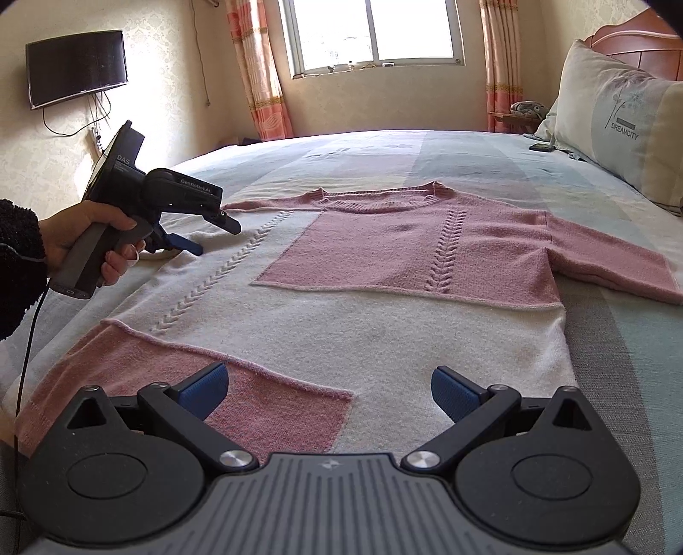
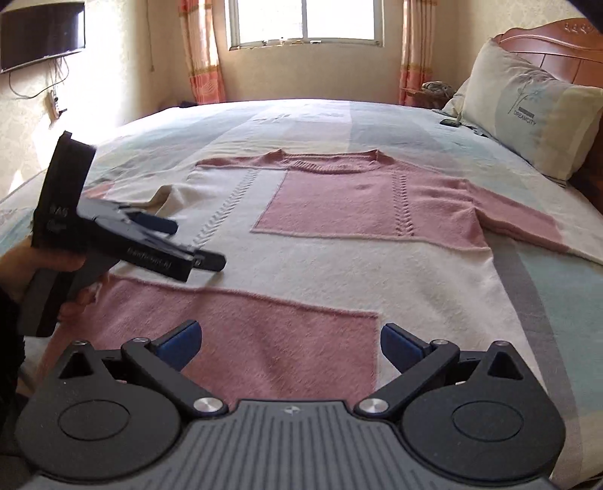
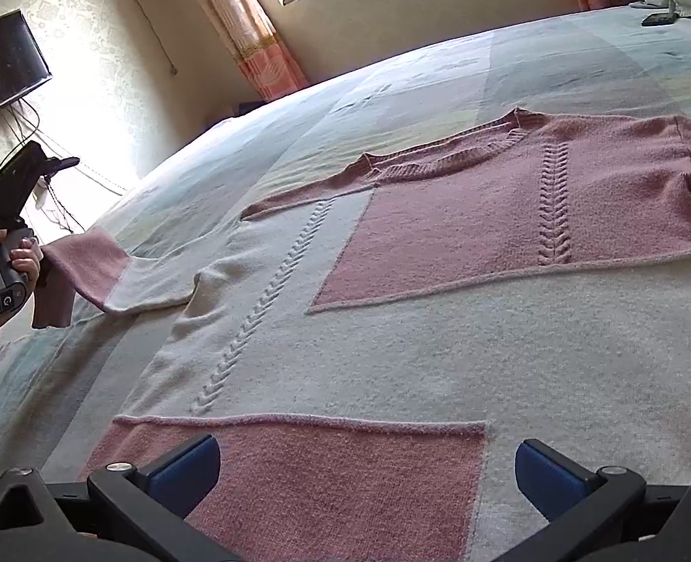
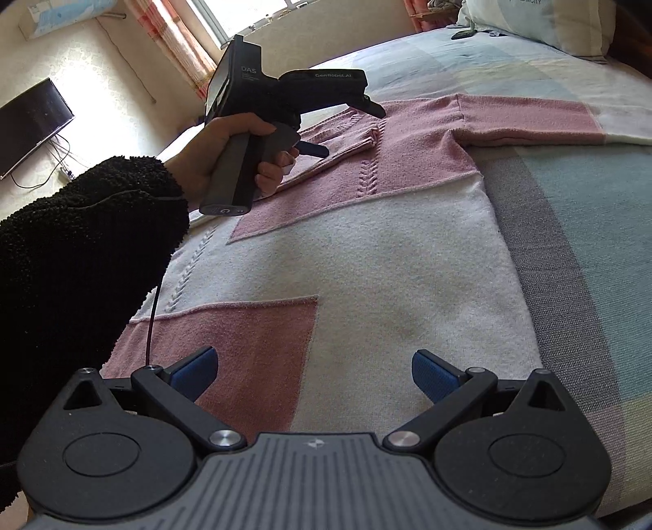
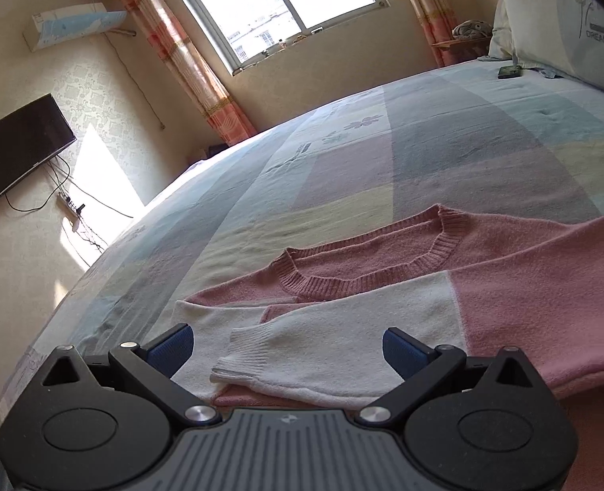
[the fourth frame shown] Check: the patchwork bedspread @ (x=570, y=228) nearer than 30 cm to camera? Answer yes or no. Yes
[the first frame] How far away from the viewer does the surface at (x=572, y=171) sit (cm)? 55.4
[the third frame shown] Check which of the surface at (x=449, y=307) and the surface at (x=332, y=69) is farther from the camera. surface at (x=332, y=69)
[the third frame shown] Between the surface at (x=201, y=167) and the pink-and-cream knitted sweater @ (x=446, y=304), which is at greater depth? surface at (x=201, y=167)
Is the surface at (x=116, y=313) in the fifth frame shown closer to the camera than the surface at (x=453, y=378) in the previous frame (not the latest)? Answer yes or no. No
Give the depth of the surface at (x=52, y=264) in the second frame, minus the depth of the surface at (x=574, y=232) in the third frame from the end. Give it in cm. -10.9
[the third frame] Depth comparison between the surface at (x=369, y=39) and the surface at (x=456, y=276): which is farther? surface at (x=369, y=39)
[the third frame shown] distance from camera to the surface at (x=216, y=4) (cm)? 235.0
